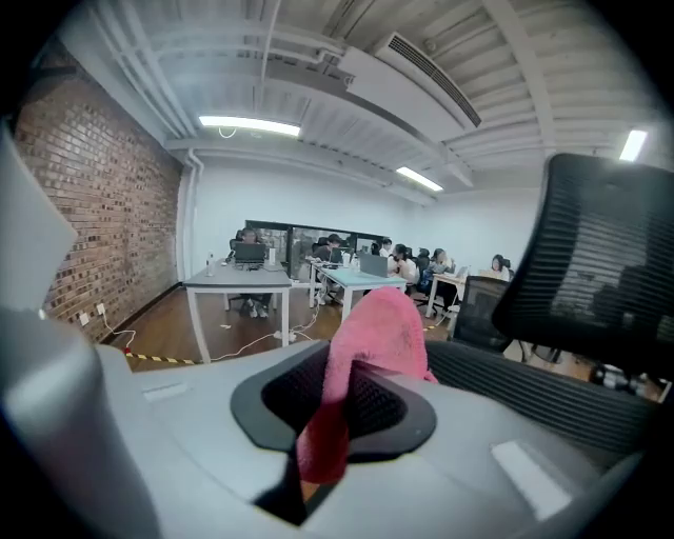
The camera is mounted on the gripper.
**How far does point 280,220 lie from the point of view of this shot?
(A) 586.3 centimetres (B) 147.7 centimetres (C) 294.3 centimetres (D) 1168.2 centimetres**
(C)

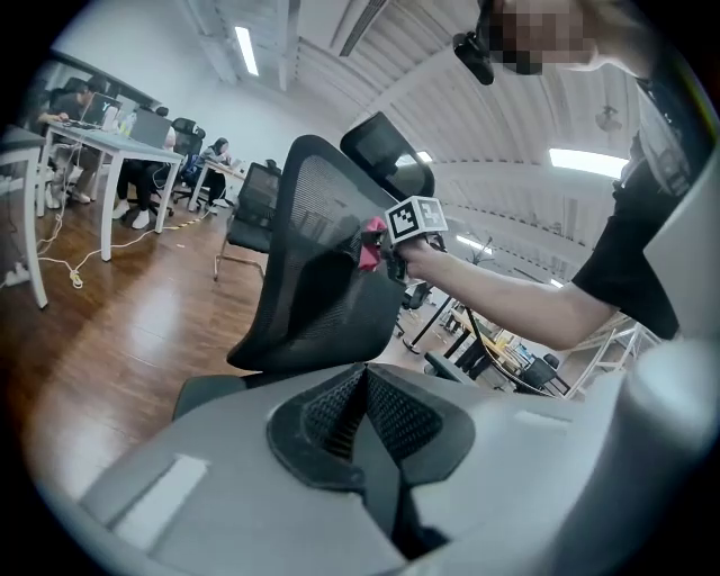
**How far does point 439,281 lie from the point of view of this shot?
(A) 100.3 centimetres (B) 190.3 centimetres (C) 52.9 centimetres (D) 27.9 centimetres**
(D)

